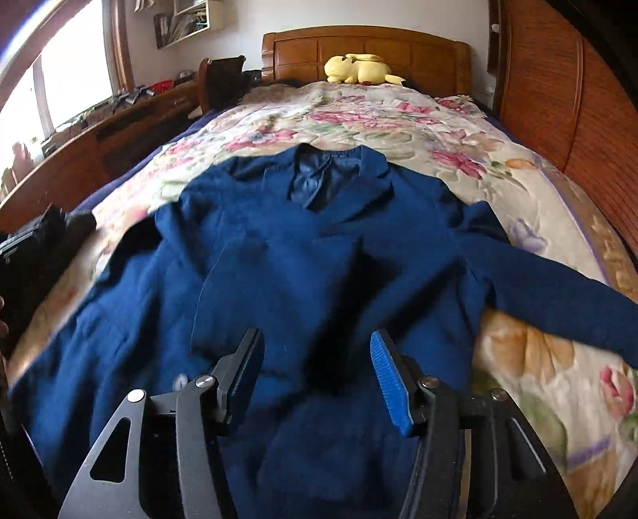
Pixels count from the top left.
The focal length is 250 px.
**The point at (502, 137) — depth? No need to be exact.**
407 mm

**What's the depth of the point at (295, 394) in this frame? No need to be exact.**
142 mm

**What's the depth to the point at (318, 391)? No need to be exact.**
145 mm

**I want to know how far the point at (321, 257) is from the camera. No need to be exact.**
203 mm

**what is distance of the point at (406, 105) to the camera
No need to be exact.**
705 mm

